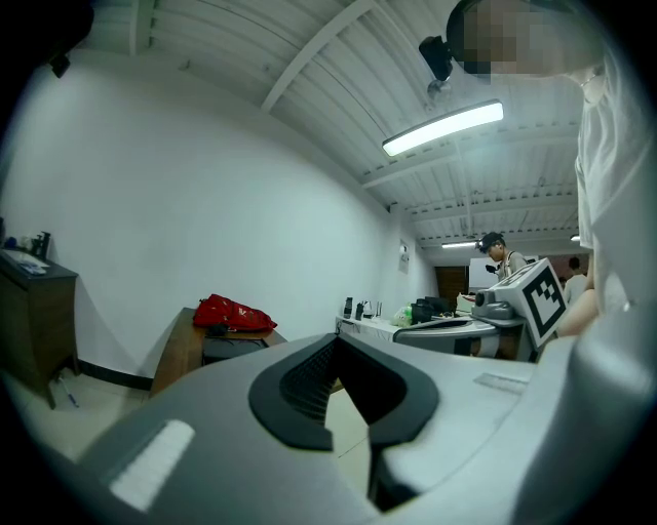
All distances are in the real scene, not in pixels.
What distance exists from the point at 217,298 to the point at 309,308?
913 mm

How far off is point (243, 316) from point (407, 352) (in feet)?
3.349

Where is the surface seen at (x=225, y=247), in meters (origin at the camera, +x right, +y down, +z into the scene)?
(-0.805, -0.109, 1.044)

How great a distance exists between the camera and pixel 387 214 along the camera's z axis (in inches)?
111.30

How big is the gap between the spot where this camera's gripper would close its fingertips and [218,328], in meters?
0.833

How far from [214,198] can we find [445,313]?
4464 millimetres

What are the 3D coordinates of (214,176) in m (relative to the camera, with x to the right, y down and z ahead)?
(-0.916, -0.667, 0.952)

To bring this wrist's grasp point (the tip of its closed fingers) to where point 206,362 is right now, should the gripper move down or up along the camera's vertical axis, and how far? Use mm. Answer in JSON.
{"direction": "down", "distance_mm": 240}

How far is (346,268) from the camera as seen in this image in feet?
6.460

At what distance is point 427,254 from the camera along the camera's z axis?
178.87 inches

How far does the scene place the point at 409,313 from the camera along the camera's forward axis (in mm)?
1539

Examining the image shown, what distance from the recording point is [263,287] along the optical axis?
4.103ft

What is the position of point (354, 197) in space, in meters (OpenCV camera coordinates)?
(0.341, -0.941, 2.141)

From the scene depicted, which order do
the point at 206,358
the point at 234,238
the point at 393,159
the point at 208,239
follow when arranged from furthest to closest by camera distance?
the point at 393,159, the point at 234,238, the point at 208,239, the point at 206,358

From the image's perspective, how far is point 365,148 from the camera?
175.5 cm

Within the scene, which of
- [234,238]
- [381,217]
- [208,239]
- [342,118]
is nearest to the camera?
[208,239]

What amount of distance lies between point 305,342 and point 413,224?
12.455 feet

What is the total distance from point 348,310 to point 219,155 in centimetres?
199.3

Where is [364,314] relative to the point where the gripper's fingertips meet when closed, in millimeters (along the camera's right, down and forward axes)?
(416, 607, 1758)

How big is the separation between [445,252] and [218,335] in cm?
556.0

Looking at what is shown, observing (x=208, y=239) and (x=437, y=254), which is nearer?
(x=208, y=239)

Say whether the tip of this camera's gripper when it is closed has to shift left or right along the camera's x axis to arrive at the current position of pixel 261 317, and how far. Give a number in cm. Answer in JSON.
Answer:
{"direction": "left", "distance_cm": 49.9}

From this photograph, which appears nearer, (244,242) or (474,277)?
(244,242)

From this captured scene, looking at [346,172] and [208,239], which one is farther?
[346,172]

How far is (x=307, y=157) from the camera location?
1574 mm

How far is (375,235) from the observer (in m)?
2.465

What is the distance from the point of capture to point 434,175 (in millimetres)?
1918
